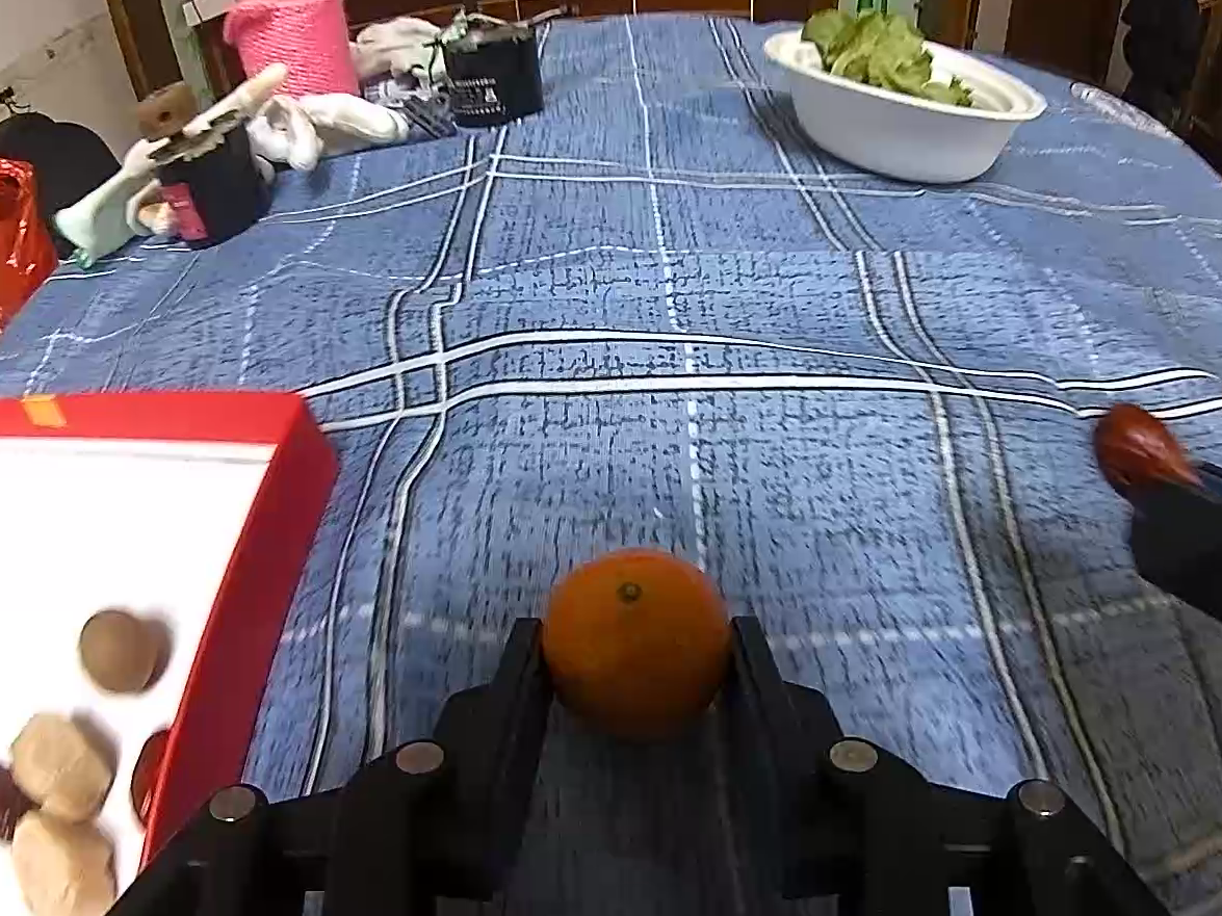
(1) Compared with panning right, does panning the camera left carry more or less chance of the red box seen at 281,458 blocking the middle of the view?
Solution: more
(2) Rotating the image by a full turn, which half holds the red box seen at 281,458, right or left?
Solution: left
